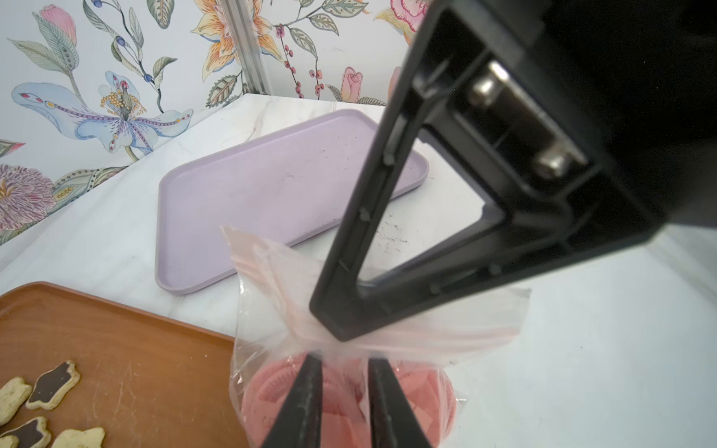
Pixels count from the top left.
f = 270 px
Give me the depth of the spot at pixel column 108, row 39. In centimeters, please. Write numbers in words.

thirty-nine centimetres

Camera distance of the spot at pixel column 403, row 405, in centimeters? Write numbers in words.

seven centimetres

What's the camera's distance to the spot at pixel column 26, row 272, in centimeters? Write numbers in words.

twenty-eight centimetres

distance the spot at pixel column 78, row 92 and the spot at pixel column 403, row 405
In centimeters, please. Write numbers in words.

fifty-seven centimetres

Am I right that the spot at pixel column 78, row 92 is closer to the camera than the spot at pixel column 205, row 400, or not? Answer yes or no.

no

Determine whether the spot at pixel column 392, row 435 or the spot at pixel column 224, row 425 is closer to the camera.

the spot at pixel column 392, row 435

